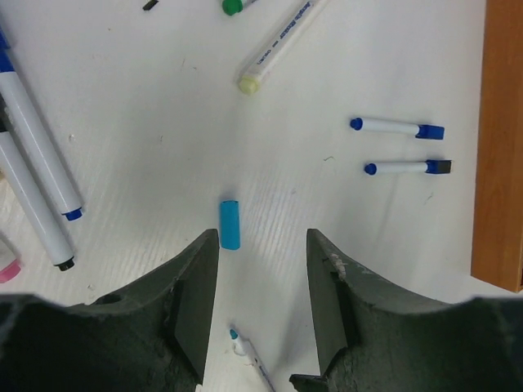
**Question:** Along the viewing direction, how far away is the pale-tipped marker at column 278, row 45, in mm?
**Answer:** roughly 197 mm

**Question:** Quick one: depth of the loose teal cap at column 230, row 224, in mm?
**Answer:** roughly 200 mm

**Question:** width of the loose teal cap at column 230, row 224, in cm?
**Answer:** roughly 1.3 cm

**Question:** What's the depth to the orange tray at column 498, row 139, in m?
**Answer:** roughly 0.319 m

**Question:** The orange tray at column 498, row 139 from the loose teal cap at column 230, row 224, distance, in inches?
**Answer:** roughly 11.5 in

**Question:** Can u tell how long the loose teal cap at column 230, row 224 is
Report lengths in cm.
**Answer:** roughly 3.1 cm

